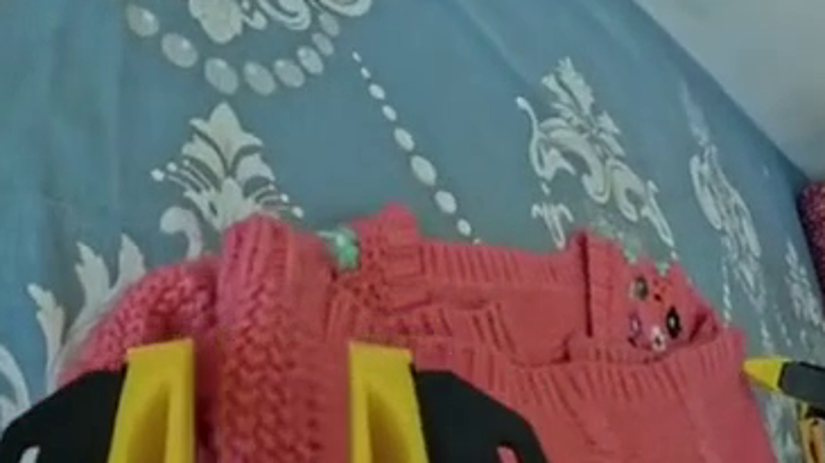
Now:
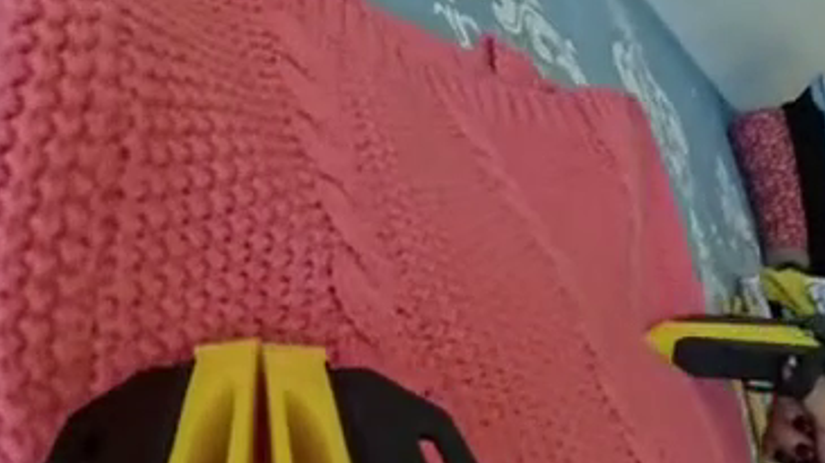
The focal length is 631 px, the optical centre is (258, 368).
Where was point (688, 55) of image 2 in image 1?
[759, 130]
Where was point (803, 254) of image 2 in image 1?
out of view
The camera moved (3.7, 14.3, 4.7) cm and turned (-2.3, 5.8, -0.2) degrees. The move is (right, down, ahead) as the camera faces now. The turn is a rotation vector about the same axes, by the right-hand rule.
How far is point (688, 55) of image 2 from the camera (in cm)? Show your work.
Match in image 1: (759, 130)
Lens distortion: too large to triangulate
Depth by eye ~ 120.9 cm
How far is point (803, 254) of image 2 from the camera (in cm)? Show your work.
Match in image 1: out of view, so can't triangulate
Depth by eye ~ 105.3 cm
